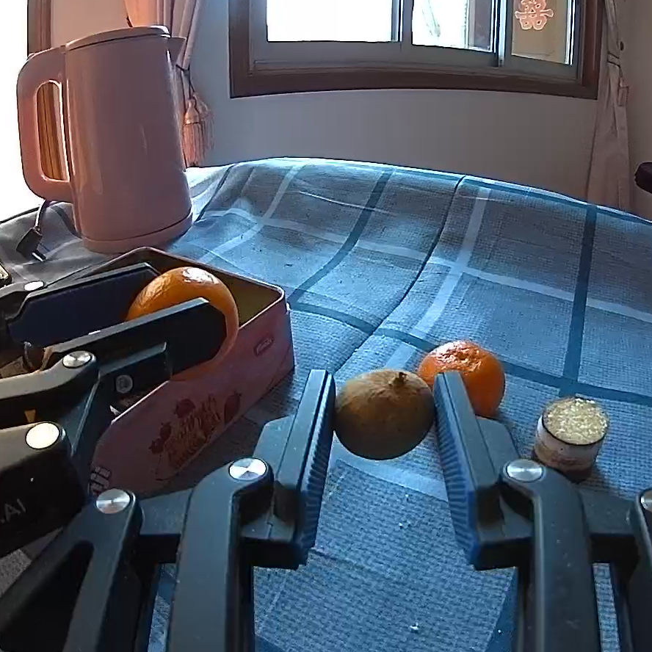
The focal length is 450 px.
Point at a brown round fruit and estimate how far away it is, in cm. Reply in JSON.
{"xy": [381, 409], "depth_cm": 10.9}
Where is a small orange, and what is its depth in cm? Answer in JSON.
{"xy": [483, 376], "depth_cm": 21.9}
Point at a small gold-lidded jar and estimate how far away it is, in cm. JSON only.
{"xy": [573, 426], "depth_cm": 18.8}
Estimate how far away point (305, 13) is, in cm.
123.0
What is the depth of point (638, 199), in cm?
214.5
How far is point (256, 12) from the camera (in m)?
1.077
